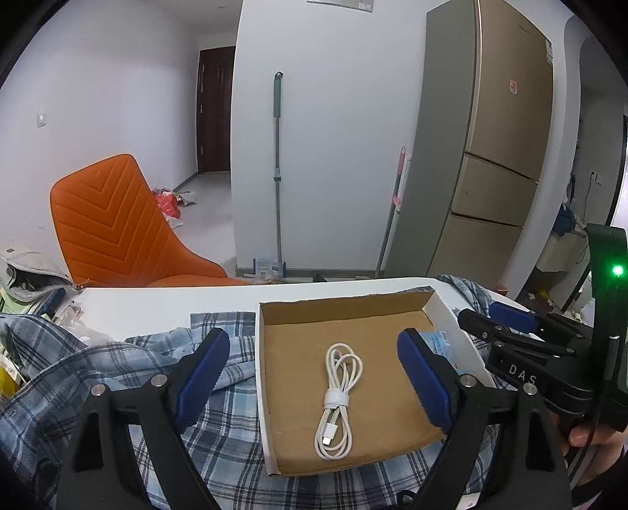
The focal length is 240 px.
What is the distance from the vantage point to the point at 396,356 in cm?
26.5

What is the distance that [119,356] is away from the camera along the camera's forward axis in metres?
0.168

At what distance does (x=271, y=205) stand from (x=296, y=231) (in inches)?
8.43

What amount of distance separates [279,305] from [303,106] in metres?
1.082

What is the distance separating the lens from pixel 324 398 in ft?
0.710

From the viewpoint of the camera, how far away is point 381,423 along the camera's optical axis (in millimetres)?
196

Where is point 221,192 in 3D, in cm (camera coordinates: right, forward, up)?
(-117.1, 281.3, 91.8)

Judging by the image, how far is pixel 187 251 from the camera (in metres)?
0.782

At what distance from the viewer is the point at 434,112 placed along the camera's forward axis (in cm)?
84.8

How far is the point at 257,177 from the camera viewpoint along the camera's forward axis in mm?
1174

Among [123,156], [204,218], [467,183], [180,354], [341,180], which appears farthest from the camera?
[204,218]

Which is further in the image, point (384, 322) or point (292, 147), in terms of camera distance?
point (292, 147)

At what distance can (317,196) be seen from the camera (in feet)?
4.147

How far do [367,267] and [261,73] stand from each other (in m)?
1.313

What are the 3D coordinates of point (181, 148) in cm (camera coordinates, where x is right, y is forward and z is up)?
(-186.7, 275.7, 164.6)

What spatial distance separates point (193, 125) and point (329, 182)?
10.306 ft

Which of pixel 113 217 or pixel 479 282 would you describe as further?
pixel 479 282
